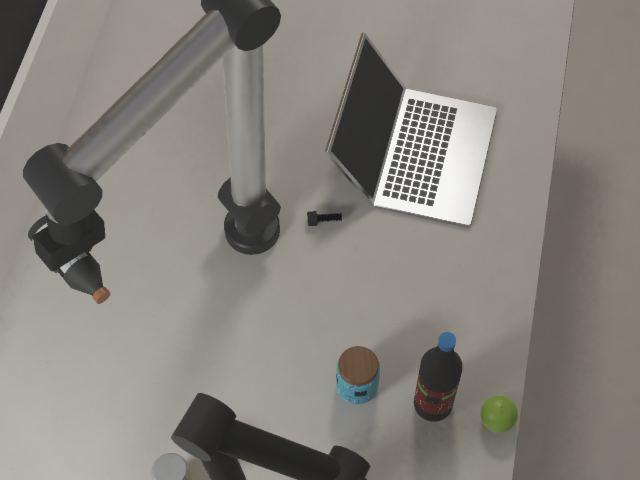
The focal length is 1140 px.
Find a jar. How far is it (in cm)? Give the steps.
Pixel: (357, 375)
Edge pixels: (336, 375), (379, 375)
Apparent size = 379 - 336 = 43 px
Physical size ≈ 8.1 cm
Distance = focal length * physical size / apparent size = 1140 * 8.1 / 43 = 214.7 cm
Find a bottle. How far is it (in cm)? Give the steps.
Pixel: (438, 380)
Edge pixels: (419, 371), (459, 381)
Apparent size = sqrt((459 - 419)^2 + (381 - 371)^2) = 41 px
Physical size ≈ 7.3 cm
Distance = focal length * physical size / apparent size = 1140 * 7.3 / 41 = 203.0 cm
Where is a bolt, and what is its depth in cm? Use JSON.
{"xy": [327, 217], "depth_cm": 238.9}
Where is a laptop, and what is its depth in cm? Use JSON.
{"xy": [409, 143], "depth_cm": 248.9}
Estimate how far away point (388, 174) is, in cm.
245.2
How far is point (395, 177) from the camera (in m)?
2.448
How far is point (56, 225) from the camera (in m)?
1.863
